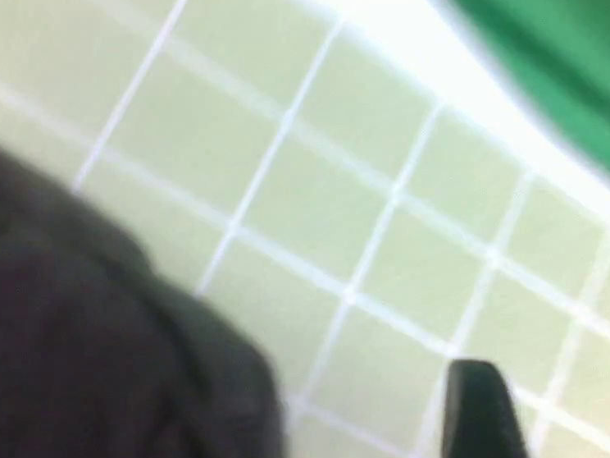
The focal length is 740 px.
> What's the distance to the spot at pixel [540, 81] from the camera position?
28.3cm
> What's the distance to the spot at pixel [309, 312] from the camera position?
24.3cm
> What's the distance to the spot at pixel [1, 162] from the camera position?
21.1cm
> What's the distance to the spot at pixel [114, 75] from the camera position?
22.3cm
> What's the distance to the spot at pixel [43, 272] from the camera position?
20.7cm
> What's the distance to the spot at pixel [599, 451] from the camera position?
28.7cm
